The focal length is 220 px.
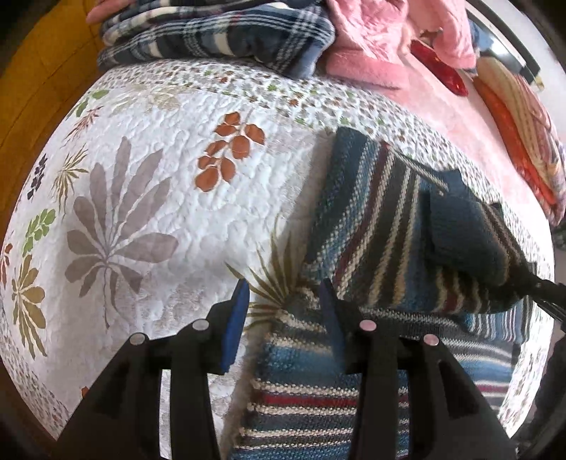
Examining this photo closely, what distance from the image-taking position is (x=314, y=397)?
0.14 metres

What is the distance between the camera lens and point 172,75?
8.89 inches

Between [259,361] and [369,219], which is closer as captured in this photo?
[259,361]

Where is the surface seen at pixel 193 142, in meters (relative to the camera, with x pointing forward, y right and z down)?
(0.199, -0.094, -0.094)

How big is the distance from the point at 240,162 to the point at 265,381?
19.5 centimetres

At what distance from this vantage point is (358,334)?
0.07m

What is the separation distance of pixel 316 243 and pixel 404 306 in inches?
3.94

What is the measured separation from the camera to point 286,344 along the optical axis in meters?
0.15

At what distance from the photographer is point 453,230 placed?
17.9cm

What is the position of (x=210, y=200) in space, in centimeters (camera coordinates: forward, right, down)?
(18.7, -6.6, -2.9)

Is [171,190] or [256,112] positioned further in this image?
[256,112]

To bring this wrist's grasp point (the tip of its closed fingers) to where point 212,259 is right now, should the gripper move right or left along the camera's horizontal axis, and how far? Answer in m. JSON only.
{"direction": "left", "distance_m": 0.059}

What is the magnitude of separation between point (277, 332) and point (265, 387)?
0.05 metres

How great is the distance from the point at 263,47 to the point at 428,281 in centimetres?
33.9

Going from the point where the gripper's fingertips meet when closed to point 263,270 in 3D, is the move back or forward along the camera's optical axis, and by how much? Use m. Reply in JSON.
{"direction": "forward", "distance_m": 0.049}

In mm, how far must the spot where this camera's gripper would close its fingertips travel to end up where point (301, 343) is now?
61

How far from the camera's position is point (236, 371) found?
15.1 cm

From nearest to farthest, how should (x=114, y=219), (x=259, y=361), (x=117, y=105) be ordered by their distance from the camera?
(x=259, y=361)
(x=114, y=219)
(x=117, y=105)

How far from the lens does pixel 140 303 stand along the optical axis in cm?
15.2

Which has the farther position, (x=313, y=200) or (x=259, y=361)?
(x=313, y=200)

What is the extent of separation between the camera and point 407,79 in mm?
256

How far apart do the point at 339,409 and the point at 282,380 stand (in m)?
0.07

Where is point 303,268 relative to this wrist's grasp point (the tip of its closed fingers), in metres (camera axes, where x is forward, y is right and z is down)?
(0.040, 0.016, -0.007)

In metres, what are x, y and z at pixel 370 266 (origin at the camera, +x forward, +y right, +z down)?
(0.173, 0.074, 0.029)

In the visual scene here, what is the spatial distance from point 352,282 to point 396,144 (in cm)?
19.9

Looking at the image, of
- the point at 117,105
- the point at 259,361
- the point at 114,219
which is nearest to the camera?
the point at 259,361

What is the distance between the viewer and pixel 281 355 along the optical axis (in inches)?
5.95
